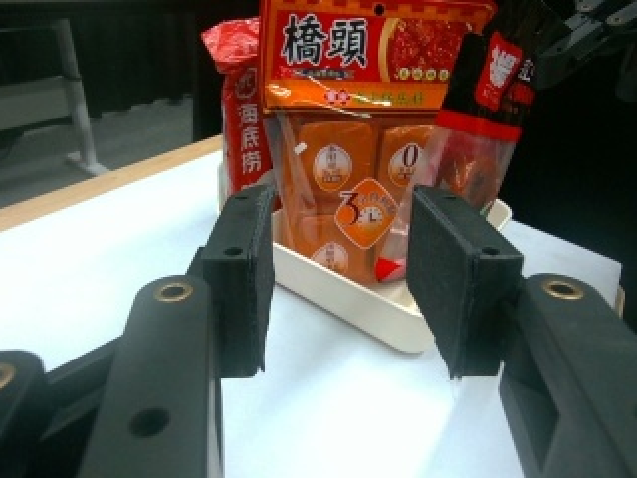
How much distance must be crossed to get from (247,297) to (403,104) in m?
0.299

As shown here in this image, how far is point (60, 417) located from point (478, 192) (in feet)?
0.793

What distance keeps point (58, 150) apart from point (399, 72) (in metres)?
2.103

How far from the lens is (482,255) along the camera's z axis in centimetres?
7.8

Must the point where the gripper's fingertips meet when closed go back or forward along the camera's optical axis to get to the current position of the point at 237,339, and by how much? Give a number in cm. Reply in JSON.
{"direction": "back", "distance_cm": 2.3}

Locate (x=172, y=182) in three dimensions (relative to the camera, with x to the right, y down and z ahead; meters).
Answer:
(-0.179, -0.069, 0.528)

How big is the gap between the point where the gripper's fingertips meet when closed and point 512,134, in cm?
19.3

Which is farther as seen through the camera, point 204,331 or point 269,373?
point 269,373

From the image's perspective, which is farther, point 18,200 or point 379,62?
point 18,200

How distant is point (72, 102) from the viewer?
1.649 metres

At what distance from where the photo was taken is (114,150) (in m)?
2.024

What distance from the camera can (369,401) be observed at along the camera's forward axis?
30.5 cm

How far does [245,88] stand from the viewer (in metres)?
0.336

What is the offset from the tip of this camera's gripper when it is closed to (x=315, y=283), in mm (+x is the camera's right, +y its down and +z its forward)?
(-6, 41, 246)

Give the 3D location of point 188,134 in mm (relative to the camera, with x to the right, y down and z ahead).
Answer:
(-683, -547, 2256)

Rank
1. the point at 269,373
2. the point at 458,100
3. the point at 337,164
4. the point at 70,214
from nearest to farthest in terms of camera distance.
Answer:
1. the point at 458,100
2. the point at 269,373
3. the point at 337,164
4. the point at 70,214

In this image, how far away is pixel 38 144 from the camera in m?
2.014

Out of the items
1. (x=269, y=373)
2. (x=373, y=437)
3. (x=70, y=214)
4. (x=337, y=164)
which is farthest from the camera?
(x=70, y=214)

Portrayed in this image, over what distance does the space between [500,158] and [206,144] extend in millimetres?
509

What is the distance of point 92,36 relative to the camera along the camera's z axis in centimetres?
209.7

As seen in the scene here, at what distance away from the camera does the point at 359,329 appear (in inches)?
14.17

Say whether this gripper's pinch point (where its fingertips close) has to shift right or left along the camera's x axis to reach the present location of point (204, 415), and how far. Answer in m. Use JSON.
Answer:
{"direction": "left", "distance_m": 0.017}

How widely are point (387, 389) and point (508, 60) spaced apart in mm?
227

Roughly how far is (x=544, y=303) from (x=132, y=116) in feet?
8.668

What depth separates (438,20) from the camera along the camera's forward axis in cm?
32.7

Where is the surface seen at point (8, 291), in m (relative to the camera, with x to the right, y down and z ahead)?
(-0.255, 0.044, 0.351)
